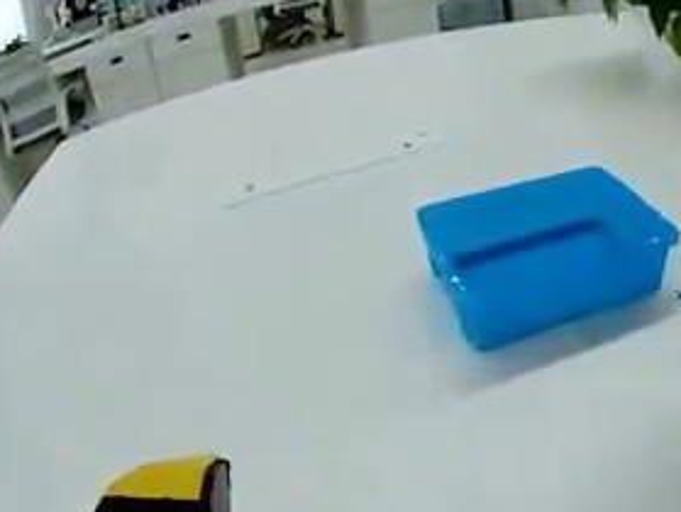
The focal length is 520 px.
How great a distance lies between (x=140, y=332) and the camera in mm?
443

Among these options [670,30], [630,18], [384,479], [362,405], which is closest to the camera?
[384,479]

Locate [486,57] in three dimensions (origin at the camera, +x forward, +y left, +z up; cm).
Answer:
(87.2, -25.6, 36.8)

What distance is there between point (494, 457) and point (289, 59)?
3.97 m

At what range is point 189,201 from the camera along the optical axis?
24.66 inches

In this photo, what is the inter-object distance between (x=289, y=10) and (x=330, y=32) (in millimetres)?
441

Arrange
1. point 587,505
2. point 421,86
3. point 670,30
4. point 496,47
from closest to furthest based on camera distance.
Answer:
point 587,505 → point 670,30 → point 421,86 → point 496,47

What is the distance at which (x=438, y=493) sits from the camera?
264mm

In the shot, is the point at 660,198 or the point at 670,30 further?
the point at 670,30

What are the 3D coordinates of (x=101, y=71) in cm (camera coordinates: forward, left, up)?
(227.2, 126.0, 84.1)

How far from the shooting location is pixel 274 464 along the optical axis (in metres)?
0.31

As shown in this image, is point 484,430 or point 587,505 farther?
point 484,430

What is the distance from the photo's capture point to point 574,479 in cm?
24.4

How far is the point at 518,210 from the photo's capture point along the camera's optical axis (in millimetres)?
400

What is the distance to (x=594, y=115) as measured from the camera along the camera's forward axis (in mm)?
596

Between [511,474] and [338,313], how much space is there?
0.19 m

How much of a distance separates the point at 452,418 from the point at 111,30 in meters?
4.98

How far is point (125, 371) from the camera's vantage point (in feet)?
1.33

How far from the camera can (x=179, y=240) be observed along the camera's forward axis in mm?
555

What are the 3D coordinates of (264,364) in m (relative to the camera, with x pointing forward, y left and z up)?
(0.379, 0.059, -0.080)

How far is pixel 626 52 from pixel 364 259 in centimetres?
71.7

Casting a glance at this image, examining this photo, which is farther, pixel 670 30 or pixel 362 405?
pixel 670 30

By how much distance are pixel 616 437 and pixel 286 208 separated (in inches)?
15.81
